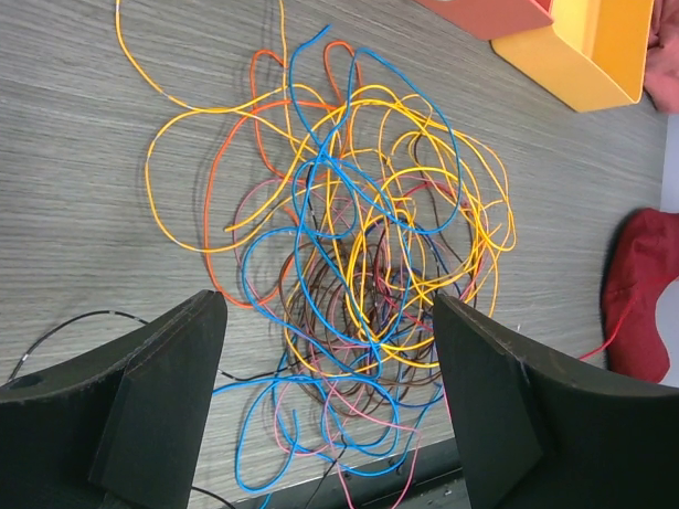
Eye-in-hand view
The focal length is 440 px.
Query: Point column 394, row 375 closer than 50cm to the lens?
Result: yep
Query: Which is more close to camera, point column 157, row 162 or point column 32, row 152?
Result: point column 32, row 152
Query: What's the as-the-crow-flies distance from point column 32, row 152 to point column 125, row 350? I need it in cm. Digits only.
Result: 16.1
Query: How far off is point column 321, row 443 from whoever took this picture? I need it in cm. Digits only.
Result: 30.7
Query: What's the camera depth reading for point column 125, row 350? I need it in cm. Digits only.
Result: 9.2
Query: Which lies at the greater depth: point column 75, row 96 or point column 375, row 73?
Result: point column 375, row 73
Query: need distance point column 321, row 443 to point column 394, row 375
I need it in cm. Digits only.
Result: 7.7
